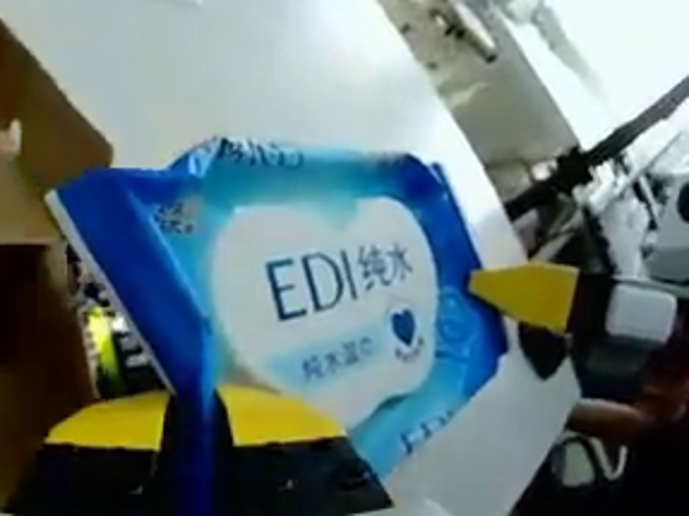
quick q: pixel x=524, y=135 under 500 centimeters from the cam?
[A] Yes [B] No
A
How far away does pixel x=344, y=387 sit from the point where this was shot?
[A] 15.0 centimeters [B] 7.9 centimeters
A
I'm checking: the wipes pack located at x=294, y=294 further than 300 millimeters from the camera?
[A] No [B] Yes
A
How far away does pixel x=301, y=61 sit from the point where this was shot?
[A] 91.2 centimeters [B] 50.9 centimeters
B
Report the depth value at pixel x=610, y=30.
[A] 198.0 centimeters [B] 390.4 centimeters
B
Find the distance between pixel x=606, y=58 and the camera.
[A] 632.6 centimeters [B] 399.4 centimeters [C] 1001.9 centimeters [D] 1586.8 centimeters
B
